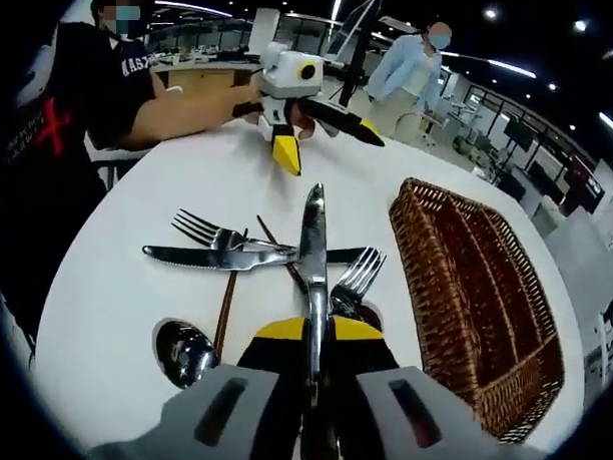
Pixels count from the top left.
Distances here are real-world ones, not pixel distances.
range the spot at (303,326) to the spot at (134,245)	18.6cm
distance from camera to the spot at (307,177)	27.1cm
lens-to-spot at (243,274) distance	16.8cm
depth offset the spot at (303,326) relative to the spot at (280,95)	-14.4cm
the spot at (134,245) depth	16.2cm
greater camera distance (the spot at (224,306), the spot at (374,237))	The spot at (374,237)
